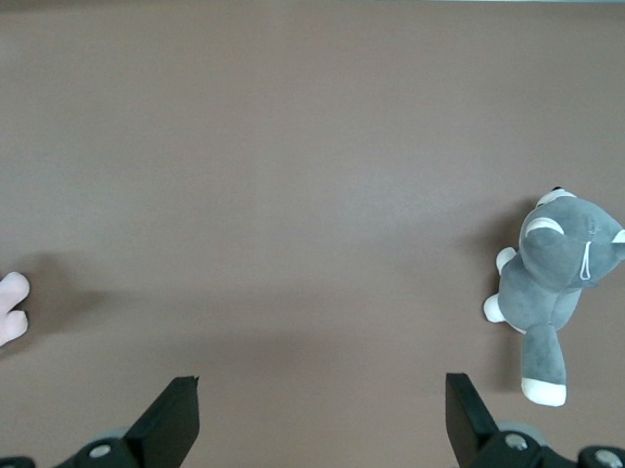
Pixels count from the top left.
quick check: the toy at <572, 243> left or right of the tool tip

right

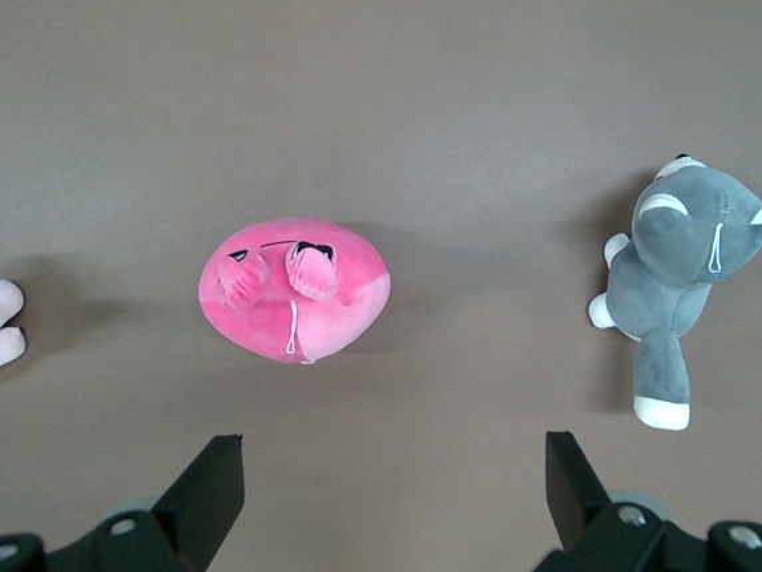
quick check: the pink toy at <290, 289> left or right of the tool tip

left

